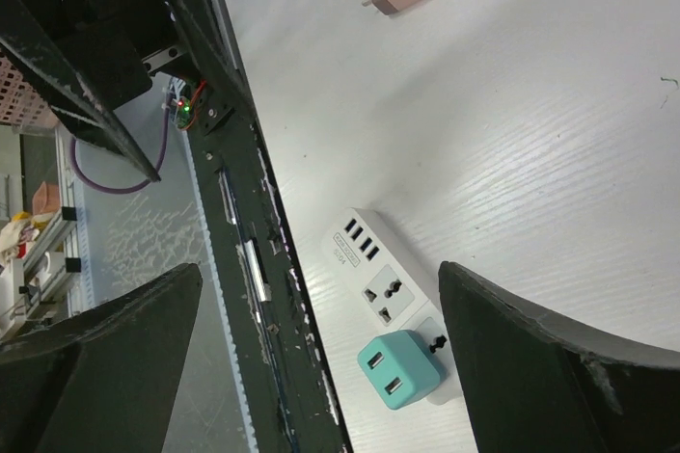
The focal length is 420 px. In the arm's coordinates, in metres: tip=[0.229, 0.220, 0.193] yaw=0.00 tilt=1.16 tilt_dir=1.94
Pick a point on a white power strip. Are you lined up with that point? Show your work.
White power strip: pixel (381, 274)
Spot straight below the gripper: (487, 274)
Offset right in the picture: about -0.069 m
Offset up in the picture: about 0.001 m
Picture right, in the arm's axes = (cos(yaw), sin(yaw)) = (cos(0.00), sin(0.00)) = (1.000, 0.000)
Picture up, in the arm's axes = (-sin(yaw), cos(yaw)) = (0.000, 1.000)
Move = offset right * picture right + offset up * picture up = -0.069 * (1.000, 0.000) + 0.001 * (0.000, 1.000) = (-0.069, 0.001) m
Goal = tip + move = (0.229, 0.220) + (-0.069, 0.001) = (0.160, 0.221) m
Distance to move = sqrt((-0.069)^2 + 0.001^2) = 0.069 m
Lined up (within 0.02 m)? 0.069 >= 0.02, so no
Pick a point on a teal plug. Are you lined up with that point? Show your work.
Teal plug: pixel (398, 365)
Spot straight below the gripper: (487, 274)
Offset right in the picture: about -0.030 m
Offset up in the picture: about -0.053 m
Picture right, in the arm's axes = (cos(yaw), sin(yaw)) = (cos(0.00), sin(0.00)) = (1.000, 0.000)
Picture up, in the arm's axes = (-sin(yaw), cos(yaw)) = (0.000, 1.000)
Move = offset right * picture right + offset up * picture up = -0.030 * (1.000, 0.000) + (-0.053) * (0.000, 1.000) = (-0.030, -0.053) m
Goal = tip + move = (0.229, 0.220) + (-0.030, -0.053) = (0.199, 0.167) m
Distance to move = sqrt((-0.030)^2 + (-0.053)^2) = 0.061 m
Lined up (within 0.02 m)? 0.061 >= 0.02, so no
